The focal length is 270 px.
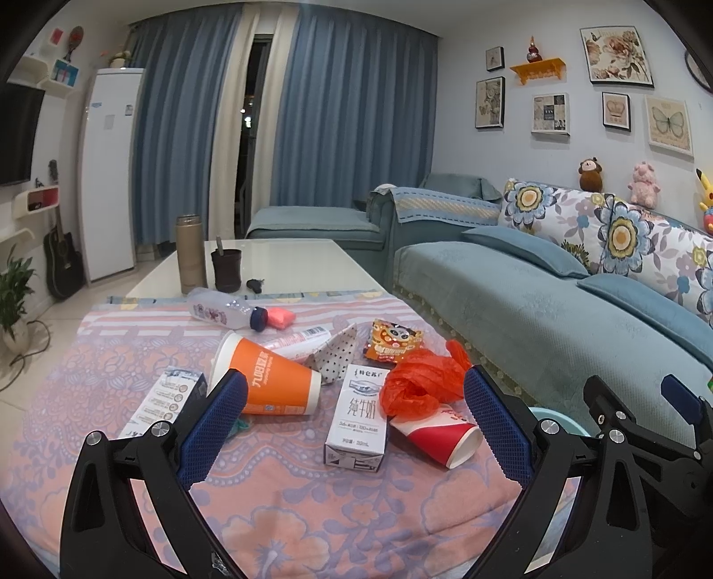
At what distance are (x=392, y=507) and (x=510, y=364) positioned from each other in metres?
0.609

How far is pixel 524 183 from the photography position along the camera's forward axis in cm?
120.2

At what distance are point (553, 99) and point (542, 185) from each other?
0.672m

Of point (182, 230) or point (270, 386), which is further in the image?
point (182, 230)

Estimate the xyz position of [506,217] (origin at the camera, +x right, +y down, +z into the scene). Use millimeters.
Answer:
(801, -414, 1274)

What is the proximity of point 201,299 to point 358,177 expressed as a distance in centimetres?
215.9

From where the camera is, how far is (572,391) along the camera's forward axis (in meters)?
0.455

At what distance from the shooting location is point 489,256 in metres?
0.997

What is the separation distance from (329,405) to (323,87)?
2.492 m

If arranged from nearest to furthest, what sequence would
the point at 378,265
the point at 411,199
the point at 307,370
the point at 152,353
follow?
the point at 307,370
the point at 152,353
the point at 411,199
the point at 378,265

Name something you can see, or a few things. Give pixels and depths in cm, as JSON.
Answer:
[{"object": "cloth-covered worktop", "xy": [312, 512], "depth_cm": 17.7}]

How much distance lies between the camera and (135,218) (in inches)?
68.97

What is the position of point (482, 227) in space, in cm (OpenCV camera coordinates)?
(62.8, -33.4, 124.1)

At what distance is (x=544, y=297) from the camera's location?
25.73 inches

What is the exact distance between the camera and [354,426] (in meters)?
0.237

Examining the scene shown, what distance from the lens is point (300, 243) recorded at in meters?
1.139

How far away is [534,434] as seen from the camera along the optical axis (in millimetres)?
62

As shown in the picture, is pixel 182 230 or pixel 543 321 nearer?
pixel 182 230
